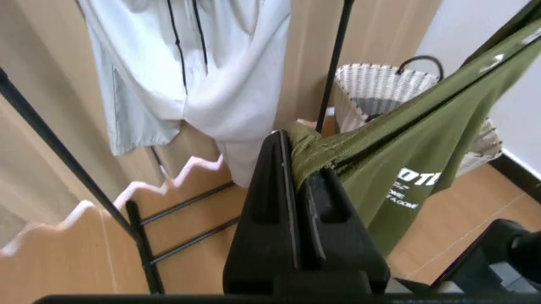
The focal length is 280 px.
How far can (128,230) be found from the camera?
35.59 inches

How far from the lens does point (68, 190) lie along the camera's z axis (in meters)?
1.02

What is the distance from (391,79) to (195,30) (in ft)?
2.76

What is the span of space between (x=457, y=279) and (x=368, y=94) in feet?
2.61

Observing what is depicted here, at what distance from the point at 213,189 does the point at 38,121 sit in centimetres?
72.9

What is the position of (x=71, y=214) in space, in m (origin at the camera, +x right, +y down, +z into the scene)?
(-0.773, 0.247, 1.081)

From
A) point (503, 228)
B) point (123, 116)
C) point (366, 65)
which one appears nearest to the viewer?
point (503, 228)

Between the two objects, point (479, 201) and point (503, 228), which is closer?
point (503, 228)

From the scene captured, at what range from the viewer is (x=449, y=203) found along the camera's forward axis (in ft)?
3.84

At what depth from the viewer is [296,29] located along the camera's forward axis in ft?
3.09

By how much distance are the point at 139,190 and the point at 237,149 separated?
2.093ft

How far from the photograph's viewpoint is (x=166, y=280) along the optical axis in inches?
38.21

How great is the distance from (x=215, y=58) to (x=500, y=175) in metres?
1.41

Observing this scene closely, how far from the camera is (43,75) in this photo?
692 mm

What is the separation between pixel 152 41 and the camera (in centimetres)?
57.4

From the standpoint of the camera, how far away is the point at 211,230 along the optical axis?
1079mm

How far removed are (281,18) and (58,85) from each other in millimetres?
665

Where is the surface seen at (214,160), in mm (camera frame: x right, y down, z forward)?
(-244, 40, 1255)

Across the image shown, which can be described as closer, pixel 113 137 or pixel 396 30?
pixel 113 137

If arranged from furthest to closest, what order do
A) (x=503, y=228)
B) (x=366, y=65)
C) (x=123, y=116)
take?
1. (x=366, y=65)
2. (x=123, y=116)
3. (x=503, y=228)

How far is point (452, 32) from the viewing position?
49.84 inches

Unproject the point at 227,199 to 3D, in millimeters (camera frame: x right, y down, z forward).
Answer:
(-170, 201, 1168)
